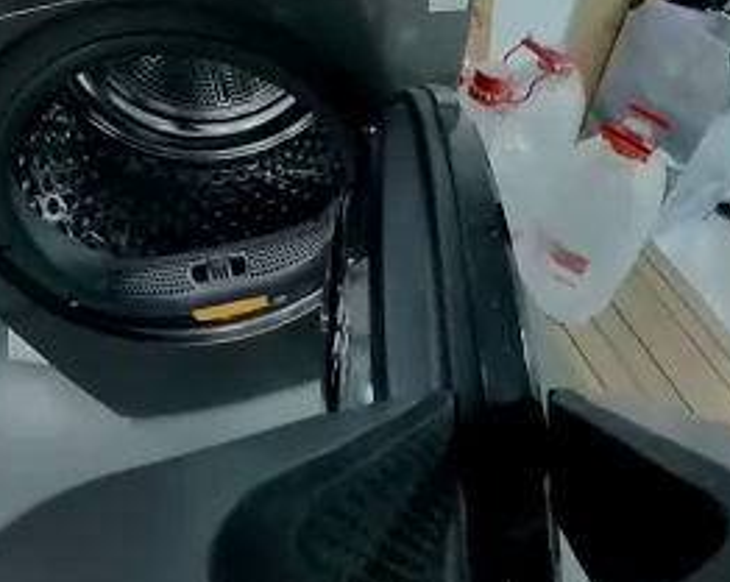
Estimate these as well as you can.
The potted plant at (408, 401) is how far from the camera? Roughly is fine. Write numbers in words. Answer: potted plant not visible
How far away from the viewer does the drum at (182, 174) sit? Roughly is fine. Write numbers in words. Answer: seventy-nine centimetres
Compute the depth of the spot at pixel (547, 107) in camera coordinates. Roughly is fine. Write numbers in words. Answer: eighty-one centimetres
